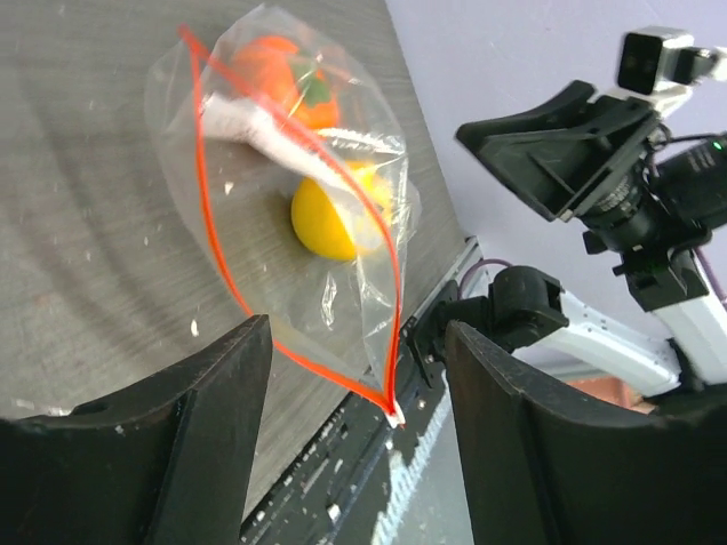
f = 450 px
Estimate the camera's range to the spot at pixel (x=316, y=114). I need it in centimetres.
approx. 33.0 centimeters

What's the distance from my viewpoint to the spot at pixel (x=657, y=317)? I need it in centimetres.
approx. 45.9 centimeters

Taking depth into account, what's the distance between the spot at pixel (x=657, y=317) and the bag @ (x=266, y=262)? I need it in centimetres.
approx. 40.0 centimeters

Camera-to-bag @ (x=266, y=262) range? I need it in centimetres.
approx. 33.4 centimeters

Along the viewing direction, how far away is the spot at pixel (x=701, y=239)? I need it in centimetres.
approx. 36.9 centimeters

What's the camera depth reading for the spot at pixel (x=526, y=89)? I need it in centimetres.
approx. 72.5 centimeters

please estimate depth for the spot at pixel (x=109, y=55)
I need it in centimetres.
approx. 25.7 centimeters

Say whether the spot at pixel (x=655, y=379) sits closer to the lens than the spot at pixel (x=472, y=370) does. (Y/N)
N

